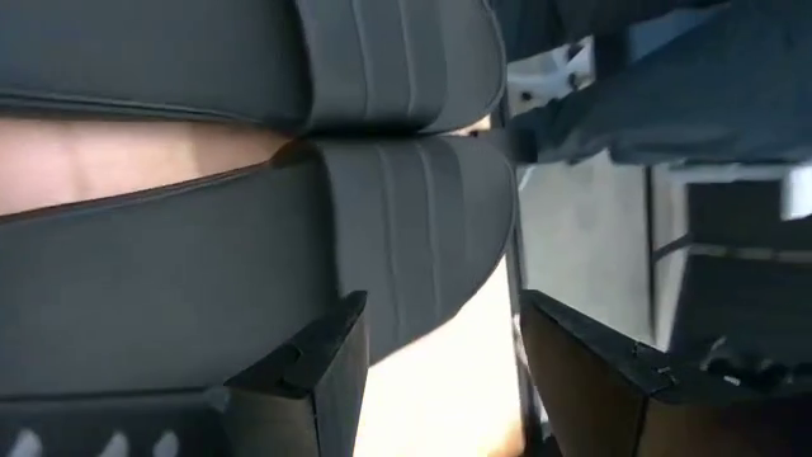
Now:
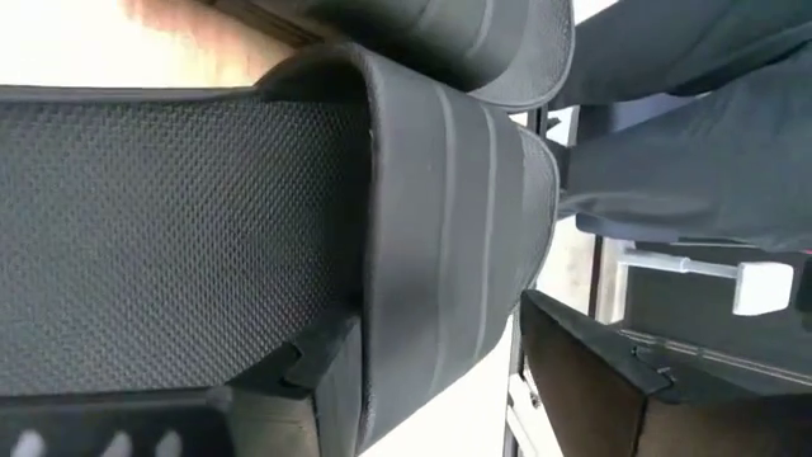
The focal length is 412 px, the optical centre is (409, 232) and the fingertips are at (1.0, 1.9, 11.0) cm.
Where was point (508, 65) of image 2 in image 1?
[441, 109]
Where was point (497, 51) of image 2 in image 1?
[427, 107]
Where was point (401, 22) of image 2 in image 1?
[354, 119]
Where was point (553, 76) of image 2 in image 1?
[494, 87]
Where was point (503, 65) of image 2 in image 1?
[436, 111]
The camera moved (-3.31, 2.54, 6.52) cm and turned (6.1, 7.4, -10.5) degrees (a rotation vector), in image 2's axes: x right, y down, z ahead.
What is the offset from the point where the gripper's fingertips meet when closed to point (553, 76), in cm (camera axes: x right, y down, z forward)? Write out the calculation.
Match in image 1: (494, 87)
Lens distortion: small
Corrected for the turn = (494, 87) rotated by (-6.1, -7.4, 10.5) degrees = (458, 149)
Shift in x = 458 − 553 = -95 px
Pixels from centre = 458 − 409 = 49 px
Depth = (focal length × move right − pixels from centre × move ahead) ÷ shift = (412 × (-3.31) − 49 × 6.52) ÷ (-95) = (-1363.72 − 319.48) ÷ (-95) = -1683.2 ÷ (-95) = 17.7 cm
Right of the camera = (x − centre x) × depth ÷ focal length = (553 − 409) × 17.7 ÷ 412 = 6.2 cm
Down from the camera = (y − centre y) × depth ÷ focal length = (76 − 232) × 17.7 ÷ 412 = -6.7 cm
From the fingertips = (right, down, depth) − fingertips = (6.2, -6.7, 17.7) − (1.0, 1.9, 11.0) = (5.2, -8.6, 6.7) cm
Between the fingers? no
